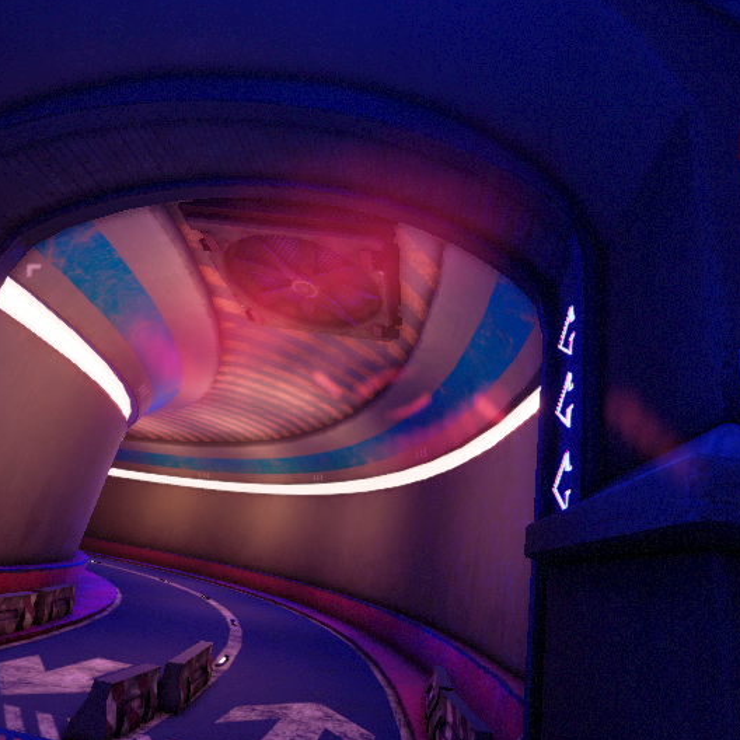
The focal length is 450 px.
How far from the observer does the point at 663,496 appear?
2879 millimetres

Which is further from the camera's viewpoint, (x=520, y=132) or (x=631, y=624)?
(x=520, y=132)

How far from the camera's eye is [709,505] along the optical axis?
2517 millimetres

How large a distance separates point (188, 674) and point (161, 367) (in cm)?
1445

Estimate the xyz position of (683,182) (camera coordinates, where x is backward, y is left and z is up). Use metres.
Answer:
(-4.84, -3.44, 2.04)

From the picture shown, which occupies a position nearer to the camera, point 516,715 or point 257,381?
point 516,715

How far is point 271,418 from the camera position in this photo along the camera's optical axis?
33.1m

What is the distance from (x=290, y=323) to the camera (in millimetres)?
16953

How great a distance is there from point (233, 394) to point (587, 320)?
25.8m

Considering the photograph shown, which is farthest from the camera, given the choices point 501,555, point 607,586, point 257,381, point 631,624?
point 257,381

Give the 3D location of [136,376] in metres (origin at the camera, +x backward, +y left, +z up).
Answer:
(-19.45, 9.70, -0.34)

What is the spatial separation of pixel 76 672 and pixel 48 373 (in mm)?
8524

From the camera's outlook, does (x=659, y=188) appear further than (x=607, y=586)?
Yes

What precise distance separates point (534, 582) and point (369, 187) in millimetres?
9199

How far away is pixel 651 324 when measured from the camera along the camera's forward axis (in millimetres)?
5059

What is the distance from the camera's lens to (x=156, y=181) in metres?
11.8

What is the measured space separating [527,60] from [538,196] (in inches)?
78.9

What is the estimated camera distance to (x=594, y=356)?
6500 mm

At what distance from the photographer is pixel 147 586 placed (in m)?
26.8

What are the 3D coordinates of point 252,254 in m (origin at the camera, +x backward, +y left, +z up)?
(-14.57, 3.62, 3.56)

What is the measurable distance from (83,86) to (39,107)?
0.96 metres

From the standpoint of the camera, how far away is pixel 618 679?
3.61 metres

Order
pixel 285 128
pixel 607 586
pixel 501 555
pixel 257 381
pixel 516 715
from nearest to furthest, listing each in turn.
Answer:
pixel 607 586
pixel 516 715
pixel 285 128
pixel 501 555
pixel 257 381
